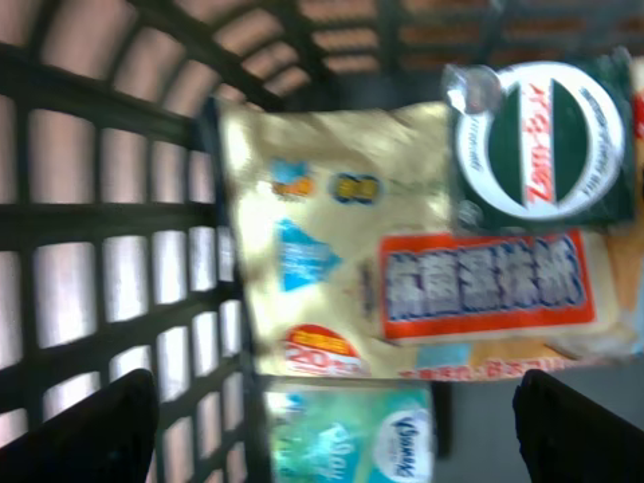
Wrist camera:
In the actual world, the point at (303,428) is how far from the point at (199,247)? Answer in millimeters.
93 millimeters
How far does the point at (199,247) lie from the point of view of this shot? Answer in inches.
I'd say 6.7 inches.
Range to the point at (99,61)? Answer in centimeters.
I'd estimate 11.0 centimeters.
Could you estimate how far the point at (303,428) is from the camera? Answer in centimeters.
The depth is 19.3 centimeters.
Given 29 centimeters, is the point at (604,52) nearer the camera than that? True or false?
true
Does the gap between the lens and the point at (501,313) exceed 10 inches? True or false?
false
